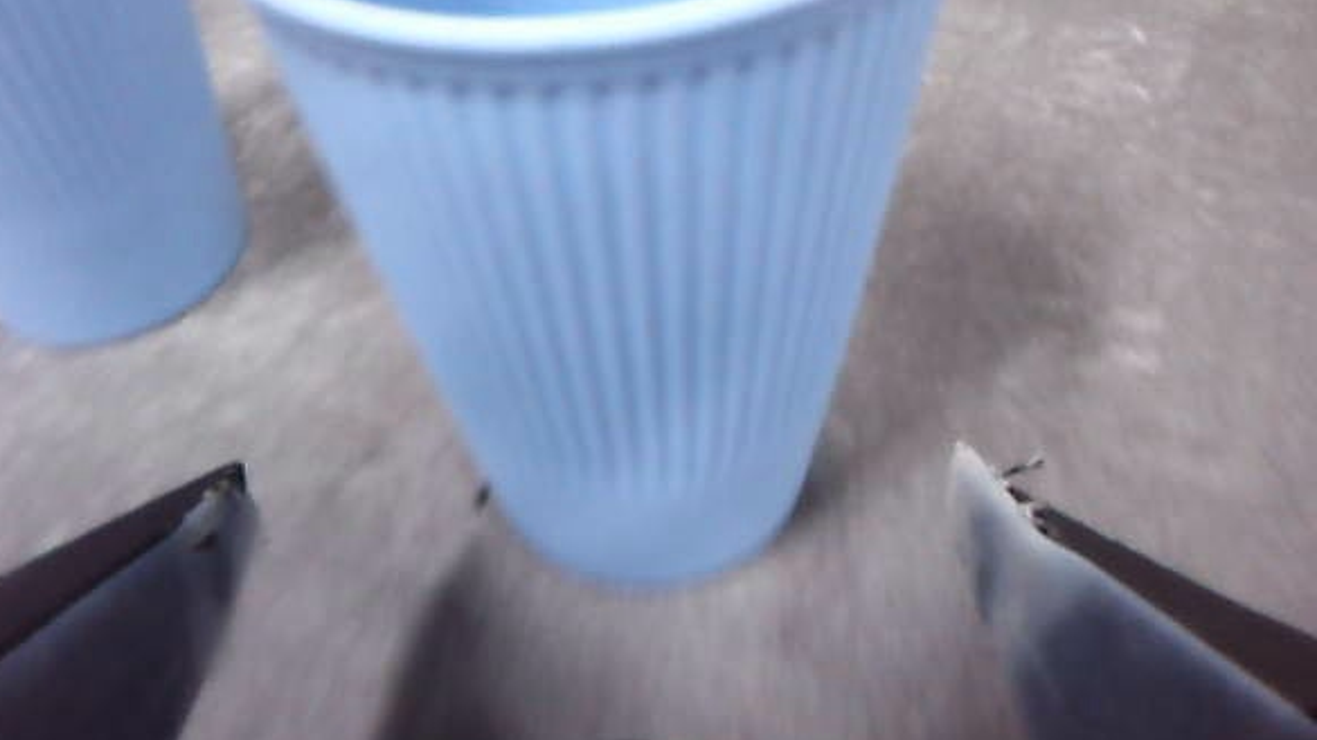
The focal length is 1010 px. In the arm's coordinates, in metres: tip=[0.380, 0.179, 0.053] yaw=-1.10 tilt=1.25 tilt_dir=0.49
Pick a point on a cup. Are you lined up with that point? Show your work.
Cup: pixel (611, 190)
Going straight down, the gripper lands at: (613, 493)
Error right in the image ≈ 0.002 m
Error up in the image ≈ -0.010 m (as if seen from straight overhead; perspective puts the point's pixel above the landing spot)
Image right, in the arm's axes = (cos(yaw), sin(yaw)) = (cos(-1.10), sin(-1.10)) = (0.454, -0.891)
Image up, in the arm's axes = (-sin(yaw), cos(yaw)) = (0.891, 0.454)
Move = error right × image right + error up × image up = 0.002 × (0.454, -0.891) + (-0.010) × (0.891, 0.454) = (-0.008, -0.006) m
Goal = tip + move = (0.380, 0.179) + (-0.008, -0.006) = (0.372, 0.173) m
Distance to move = √((-0.008)² + (-0.006)²) = 0.010 m
Lined up (within 0.02 m)? 0.010 < 0.02, so yes
